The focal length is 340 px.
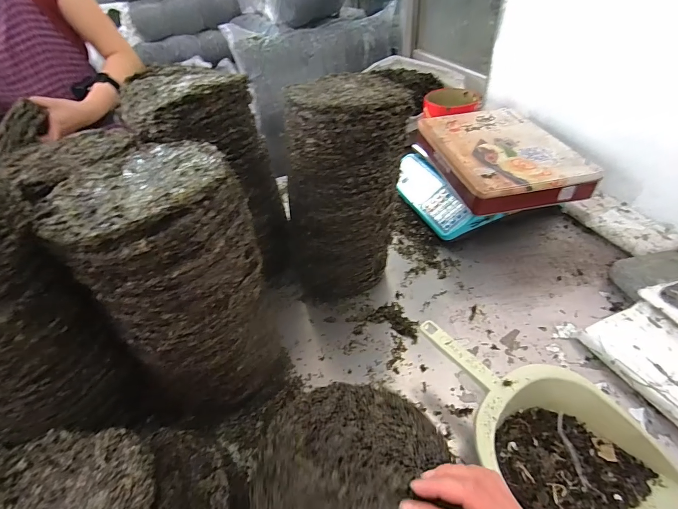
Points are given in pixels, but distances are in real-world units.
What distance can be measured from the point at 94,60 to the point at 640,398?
1.376 metres

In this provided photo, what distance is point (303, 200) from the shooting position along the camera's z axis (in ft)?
1.893

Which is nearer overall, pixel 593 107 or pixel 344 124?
pixel 344 124

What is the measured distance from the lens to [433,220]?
2.793ft

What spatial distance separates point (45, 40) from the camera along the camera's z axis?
2.527ft

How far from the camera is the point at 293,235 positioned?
768mm

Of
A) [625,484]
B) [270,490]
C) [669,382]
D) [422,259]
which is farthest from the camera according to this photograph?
[422,259]

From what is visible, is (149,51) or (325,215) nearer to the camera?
(325,215)

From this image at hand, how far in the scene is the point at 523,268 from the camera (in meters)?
0.765

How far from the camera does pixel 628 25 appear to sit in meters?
0.850

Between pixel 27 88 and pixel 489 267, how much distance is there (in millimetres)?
1117

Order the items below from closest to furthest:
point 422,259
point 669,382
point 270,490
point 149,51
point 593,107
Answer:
1. point 270,490
2. point 669,382
3. point 422,259
4. point 593,107
5. point 149,51

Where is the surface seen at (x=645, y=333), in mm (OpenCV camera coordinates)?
(530, 136, 594)

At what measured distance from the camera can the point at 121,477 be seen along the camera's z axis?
0.328m

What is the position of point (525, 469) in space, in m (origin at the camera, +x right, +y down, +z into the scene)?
(0.245, 0.282, 0.452)

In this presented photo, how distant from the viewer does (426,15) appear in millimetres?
1600

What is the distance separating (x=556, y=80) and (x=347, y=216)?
36.21 inches

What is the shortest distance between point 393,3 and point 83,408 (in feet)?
6.376

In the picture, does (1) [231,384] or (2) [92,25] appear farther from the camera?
(2) [92,25]

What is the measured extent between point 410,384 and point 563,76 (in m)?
1.028

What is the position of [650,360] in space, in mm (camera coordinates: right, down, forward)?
(499, 170, 550)

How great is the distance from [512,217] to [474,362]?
0.528 meters

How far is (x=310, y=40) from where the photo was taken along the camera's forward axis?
5.283 feet
